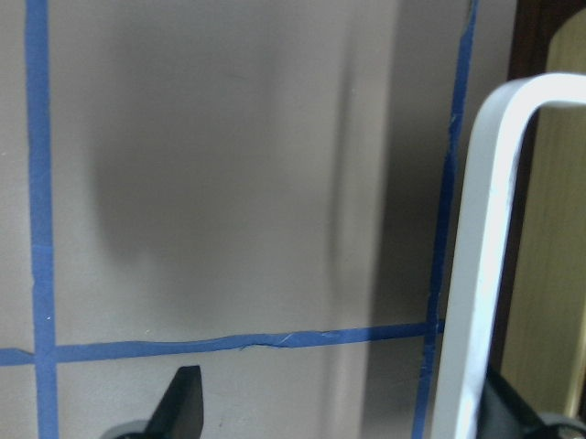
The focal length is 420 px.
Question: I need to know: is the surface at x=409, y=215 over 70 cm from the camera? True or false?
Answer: false

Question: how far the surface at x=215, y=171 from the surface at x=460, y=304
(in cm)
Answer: 14.9 cm

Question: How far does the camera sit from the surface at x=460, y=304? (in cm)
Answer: 15.4 cm

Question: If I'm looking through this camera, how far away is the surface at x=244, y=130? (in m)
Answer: 0.243 m

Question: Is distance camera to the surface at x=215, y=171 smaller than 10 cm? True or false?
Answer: false

